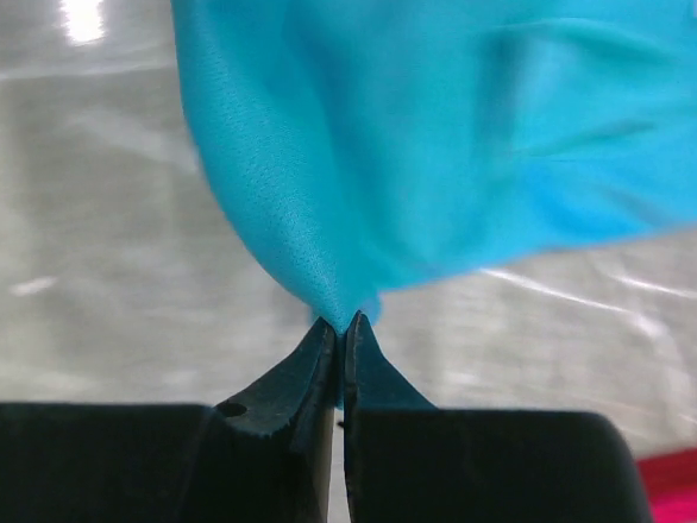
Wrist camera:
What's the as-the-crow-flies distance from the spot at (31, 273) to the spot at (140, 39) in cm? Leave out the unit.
11.7
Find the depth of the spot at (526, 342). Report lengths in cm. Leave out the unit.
29.2
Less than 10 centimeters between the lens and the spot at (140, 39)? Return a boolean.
False
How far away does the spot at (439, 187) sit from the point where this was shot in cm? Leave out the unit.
24.1
